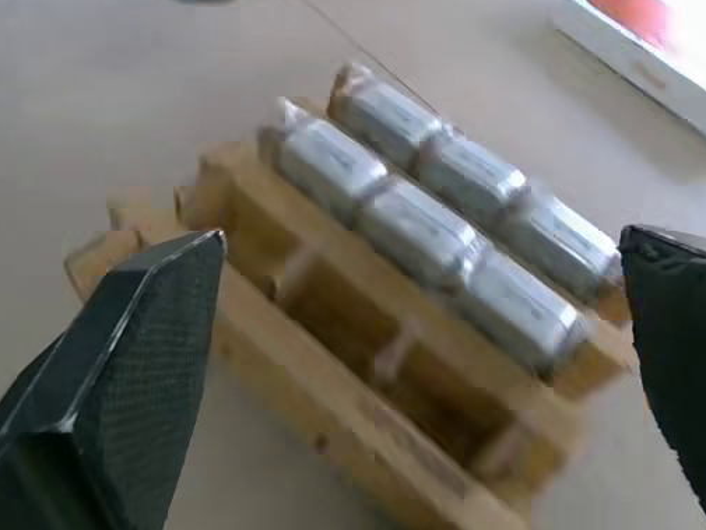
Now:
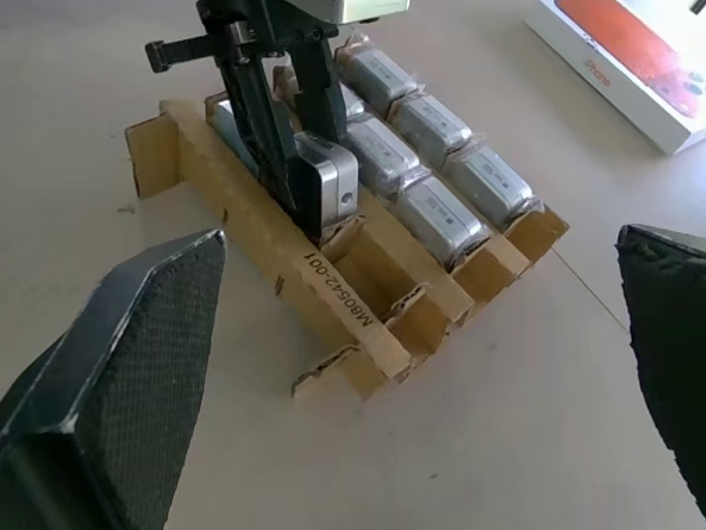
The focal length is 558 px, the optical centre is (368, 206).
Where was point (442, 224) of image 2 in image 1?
[529, 321]
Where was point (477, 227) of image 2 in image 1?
[571, 314]
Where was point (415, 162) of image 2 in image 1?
[469, 234]
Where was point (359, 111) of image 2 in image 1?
[383, 173]
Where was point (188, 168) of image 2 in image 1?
hidden
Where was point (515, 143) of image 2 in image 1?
[559, 175]
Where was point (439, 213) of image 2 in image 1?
[521, 305]
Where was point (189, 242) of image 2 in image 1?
on the gripper
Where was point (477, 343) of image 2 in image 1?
[582, 464]
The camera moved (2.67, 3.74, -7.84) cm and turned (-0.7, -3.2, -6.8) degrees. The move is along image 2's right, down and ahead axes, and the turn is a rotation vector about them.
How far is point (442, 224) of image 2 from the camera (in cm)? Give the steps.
Same point in image 1: (529, 321)
Lens distortion: small
With the camera's turn undone = (529, 321) rotated by (0.7, 3.2, 6.8) degrees = (548, 336)
Shift in y = 336 - 224 = 112 px
Pixels from centre = 336 - 206 = 130 px
Depth = (focal length · move down - pixels from centre · move ahead) / shift = (558 · 3.74 - 130 · (-7.84)) / 112 = (2086.92 - (-1019.2)) / 112 = 3106.12 / 112 = 27.7 cm
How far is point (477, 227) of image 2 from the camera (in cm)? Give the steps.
Same point in image 1: (571, 314)
Lens distortion: small
With the camera's turn undone = (571, 314) rotated by (0.7, 3.2, 6.8) degrees = (592, 335)
Shift in x = 592 - 477 = 115 px
Pixels from centre = 592 - 368 = 224 px
Depth = (focal length · move right - pixels from centre · move ahead) / shift = (558 · 2.67 - 224 · (-7.84)) / 115 = (1489.86 - (-1756.16)) / 115 = 3246.02 / 115 = 28.2 cm
